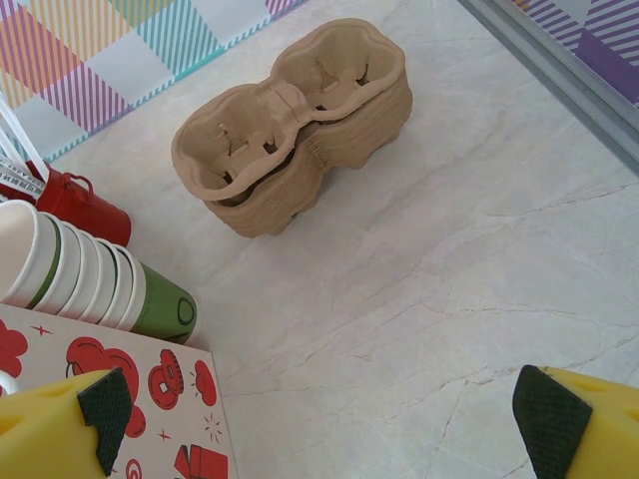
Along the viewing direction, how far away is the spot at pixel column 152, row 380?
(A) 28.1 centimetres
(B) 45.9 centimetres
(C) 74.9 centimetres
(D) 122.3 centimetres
A
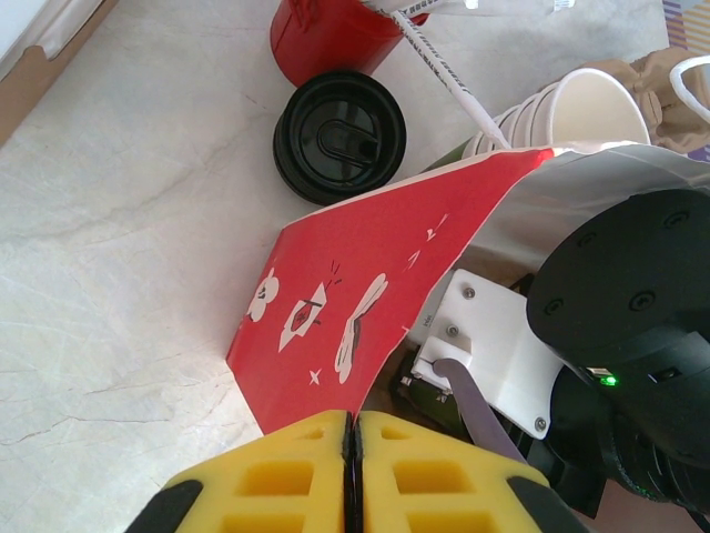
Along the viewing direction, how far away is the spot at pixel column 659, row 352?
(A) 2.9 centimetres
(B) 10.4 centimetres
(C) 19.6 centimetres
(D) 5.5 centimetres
B
